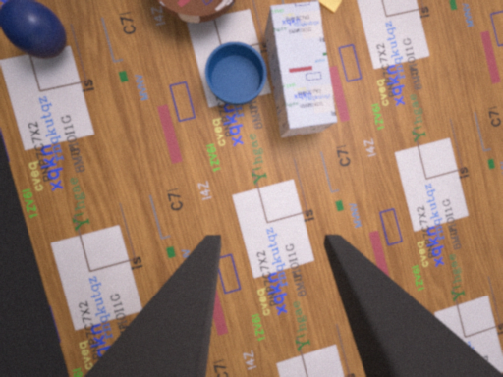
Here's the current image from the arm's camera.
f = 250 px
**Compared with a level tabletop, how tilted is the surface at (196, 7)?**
0°

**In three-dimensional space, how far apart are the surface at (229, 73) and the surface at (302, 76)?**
0.09m

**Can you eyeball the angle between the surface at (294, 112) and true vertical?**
90°

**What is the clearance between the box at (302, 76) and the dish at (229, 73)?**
0.01m

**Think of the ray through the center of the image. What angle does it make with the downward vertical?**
5°

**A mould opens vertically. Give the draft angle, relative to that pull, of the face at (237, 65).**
90°

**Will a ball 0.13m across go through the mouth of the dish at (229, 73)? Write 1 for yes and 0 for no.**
0

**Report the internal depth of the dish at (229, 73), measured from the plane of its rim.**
0.02m

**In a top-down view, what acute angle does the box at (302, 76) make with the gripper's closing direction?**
81°

